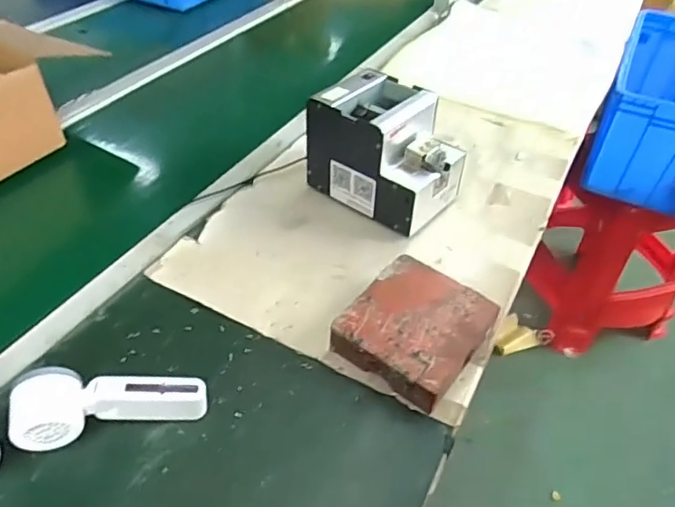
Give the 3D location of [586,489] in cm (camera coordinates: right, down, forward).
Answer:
(54.5, 51.6, 119.4)

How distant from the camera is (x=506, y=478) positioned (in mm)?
1255

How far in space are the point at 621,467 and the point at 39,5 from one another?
1758 mm

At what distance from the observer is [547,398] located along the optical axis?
4.139 feet

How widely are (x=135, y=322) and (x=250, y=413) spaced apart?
0.176m

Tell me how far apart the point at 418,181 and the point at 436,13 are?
2.532 ft

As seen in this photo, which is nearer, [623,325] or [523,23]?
[523,23]

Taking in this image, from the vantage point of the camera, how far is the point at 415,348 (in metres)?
0.550

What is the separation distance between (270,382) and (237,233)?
0.757 ft

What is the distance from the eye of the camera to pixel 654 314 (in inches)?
56.66

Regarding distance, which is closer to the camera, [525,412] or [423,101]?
[423,101]

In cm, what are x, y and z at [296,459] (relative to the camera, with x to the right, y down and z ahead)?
(-3.8, 19.0, 50.5)

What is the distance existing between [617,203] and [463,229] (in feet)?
2.201

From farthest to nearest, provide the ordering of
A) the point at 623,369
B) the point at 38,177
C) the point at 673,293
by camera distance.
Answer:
the point at 623,369, the point at 673,293, the point at 38,177

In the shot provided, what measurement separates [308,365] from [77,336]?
0.253m

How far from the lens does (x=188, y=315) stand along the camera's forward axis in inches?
24.58

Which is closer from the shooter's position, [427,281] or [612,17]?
[427,281]

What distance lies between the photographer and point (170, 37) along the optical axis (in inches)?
50.58

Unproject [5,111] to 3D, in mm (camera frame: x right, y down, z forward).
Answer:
(-444, -191, 736)

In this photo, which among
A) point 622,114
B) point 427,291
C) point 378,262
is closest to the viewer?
point 427,291

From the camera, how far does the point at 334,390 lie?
56.3cm

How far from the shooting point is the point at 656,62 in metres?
1.396

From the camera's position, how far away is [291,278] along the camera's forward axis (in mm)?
672
